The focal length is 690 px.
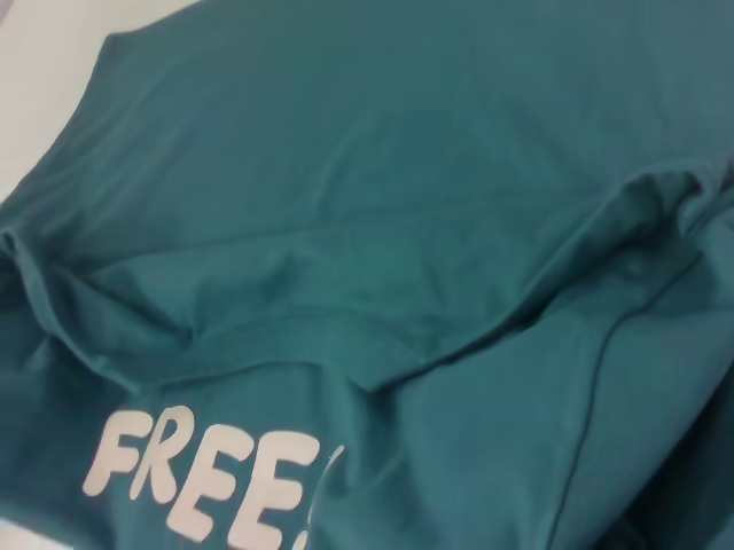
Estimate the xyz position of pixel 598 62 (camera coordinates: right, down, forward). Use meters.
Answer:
(0.107, -0.103, 0.336)

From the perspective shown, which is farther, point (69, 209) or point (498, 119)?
point (69, 209)

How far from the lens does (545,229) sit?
303 mm

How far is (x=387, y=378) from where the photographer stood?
0.300m

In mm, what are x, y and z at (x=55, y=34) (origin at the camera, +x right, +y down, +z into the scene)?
(-335, -256, 739)

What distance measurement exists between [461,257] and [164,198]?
24.3 cm

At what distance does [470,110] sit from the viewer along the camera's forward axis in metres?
0.365

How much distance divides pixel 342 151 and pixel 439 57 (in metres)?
0.077

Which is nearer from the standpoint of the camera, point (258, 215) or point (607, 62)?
point (607, 62)

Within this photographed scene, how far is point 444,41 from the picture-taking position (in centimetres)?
40.2

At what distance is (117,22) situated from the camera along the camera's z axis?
2.188 ft

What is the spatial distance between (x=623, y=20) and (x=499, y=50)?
64mm

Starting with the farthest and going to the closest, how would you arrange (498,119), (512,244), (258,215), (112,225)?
1. (112,225)
2. (258,215)
3. (498,119)
4. (512,244)

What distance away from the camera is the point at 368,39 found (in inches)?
17.38

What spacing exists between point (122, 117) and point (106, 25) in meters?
0.173

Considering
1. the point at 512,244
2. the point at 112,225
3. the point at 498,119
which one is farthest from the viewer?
the point at 112,225

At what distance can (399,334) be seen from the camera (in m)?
0.313

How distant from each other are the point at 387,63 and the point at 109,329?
0.732 ft

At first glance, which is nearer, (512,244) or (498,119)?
(512,244)

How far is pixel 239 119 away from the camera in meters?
0.475

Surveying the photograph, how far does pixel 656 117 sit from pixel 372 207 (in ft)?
0.466

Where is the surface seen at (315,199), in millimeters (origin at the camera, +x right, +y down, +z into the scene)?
(-33, -44, 393)

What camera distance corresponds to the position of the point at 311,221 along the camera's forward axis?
0.385m
